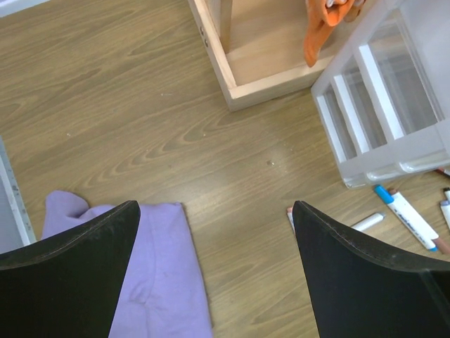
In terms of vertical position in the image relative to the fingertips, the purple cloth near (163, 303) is further down.
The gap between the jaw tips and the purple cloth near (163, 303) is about 26.5 cm.
